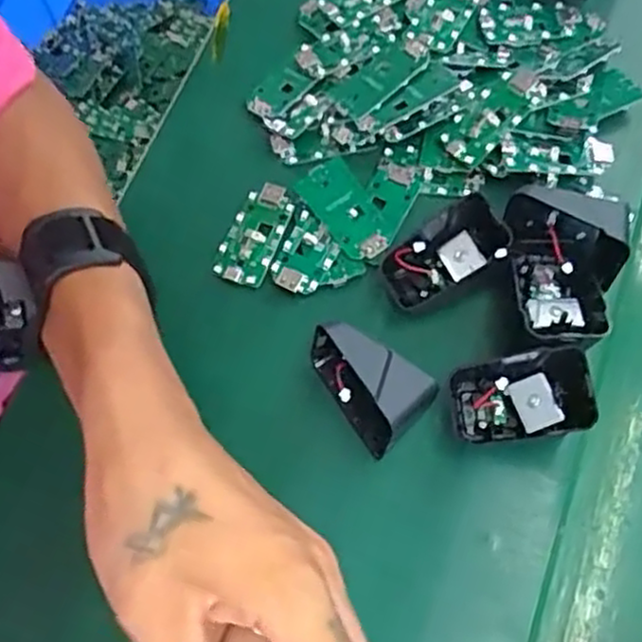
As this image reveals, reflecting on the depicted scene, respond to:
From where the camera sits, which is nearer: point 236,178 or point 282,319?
point 282,319

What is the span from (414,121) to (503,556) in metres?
0.256

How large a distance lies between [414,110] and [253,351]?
0.559 feet

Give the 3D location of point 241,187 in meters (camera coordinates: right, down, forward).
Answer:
(-0.046, -0.078, 0.442)

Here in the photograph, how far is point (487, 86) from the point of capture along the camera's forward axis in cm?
43.4

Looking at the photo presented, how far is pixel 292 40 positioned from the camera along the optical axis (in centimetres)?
48.4

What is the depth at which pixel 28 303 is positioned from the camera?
0.298 metres

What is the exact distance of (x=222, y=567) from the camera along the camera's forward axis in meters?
0.224

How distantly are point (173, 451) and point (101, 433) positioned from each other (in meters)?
0.024

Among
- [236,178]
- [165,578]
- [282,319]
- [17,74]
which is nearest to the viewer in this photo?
[165,578]

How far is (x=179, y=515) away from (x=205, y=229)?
0.759 feet

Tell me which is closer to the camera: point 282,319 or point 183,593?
point 183,593

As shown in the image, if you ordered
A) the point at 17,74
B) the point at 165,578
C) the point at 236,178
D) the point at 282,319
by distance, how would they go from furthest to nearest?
the point at 236,178 > the point at 282,319 > the point at 17,74 > the point at 165,578

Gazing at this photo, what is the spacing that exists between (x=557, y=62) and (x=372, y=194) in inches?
5.61

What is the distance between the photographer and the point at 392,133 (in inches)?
17.19

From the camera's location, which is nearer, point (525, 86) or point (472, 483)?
point (472, 483)

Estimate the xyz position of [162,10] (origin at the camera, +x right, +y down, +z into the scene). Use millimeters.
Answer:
(-199, -391, 972)

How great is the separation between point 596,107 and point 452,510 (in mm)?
258

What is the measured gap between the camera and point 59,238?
0.301 meters

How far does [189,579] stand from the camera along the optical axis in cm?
22.6

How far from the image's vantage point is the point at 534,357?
0.355 meters

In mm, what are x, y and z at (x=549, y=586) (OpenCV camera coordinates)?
(116, 135, 346)

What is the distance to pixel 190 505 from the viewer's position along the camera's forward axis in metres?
0.230
